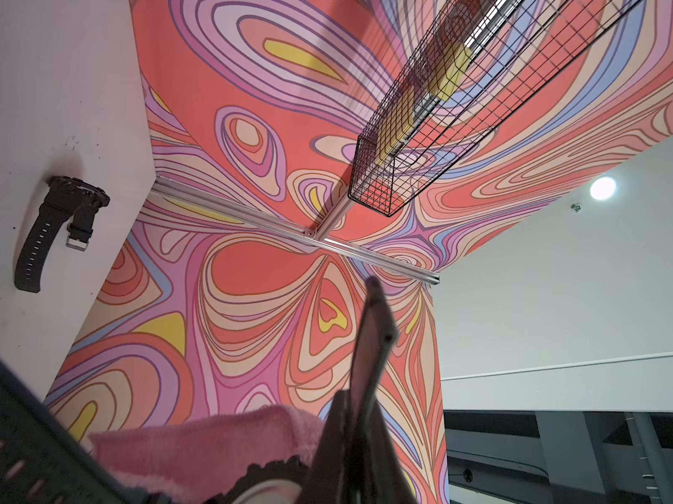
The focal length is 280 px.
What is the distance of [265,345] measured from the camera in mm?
727

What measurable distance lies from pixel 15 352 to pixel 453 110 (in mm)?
734

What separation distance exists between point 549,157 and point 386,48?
0.435 metres

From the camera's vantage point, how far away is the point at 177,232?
2.458ft

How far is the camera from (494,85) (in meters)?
0.474

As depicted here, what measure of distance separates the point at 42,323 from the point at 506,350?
2.166 meters

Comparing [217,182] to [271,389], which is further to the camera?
[217,182]

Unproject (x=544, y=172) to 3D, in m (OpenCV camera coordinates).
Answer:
(0.489, -0.173, 0.633)

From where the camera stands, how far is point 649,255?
1293 millimetres

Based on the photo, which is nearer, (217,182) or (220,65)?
(220,65)

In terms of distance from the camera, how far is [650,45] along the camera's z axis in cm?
40.5

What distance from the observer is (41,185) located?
1.115ft

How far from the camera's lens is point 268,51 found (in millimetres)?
473

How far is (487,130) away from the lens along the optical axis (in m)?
0.554

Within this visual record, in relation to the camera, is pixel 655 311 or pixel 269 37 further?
pixel 655 311

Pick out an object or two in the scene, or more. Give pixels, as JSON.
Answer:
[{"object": "dial", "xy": [269, 486]}, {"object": "cloth", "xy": [207, 444]}]

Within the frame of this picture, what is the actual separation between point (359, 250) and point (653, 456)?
1694 millimetres

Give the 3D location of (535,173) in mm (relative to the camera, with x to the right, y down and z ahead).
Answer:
(471, -173, 639)
